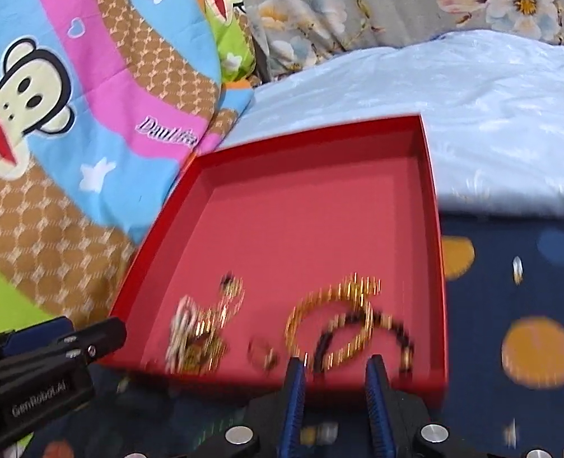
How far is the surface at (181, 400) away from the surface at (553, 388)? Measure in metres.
about 0.241 metres

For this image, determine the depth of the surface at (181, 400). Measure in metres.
about 0.216 metres

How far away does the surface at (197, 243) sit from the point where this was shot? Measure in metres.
about 0.339 metres

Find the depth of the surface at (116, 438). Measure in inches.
about 8.0 inches

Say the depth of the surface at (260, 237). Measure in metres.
about 0.310 metres

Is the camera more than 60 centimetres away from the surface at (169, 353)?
no

